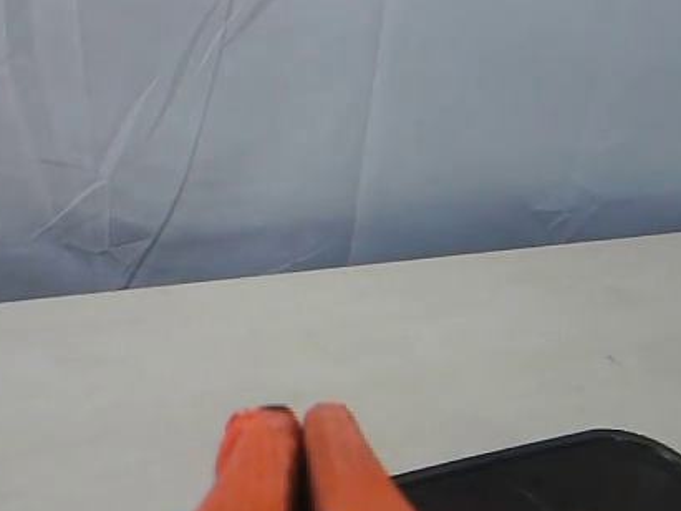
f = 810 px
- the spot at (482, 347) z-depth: 68.2 cm
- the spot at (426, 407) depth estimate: 60.2 cm
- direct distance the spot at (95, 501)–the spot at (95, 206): 30.7 cm
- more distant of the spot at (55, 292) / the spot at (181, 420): the spot at (55, 292)
